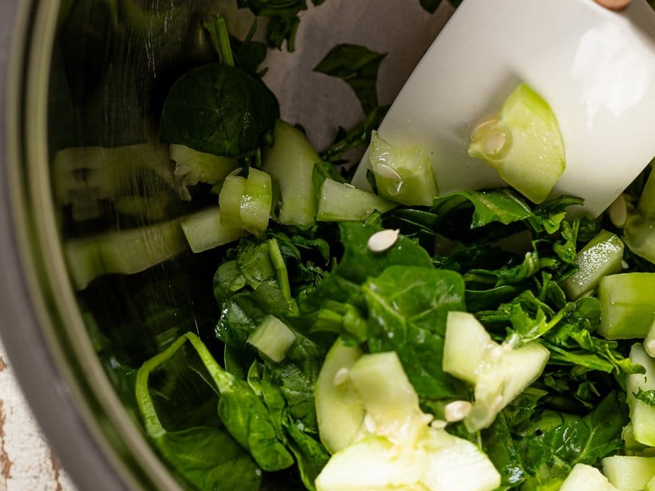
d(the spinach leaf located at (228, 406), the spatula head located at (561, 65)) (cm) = 10.7
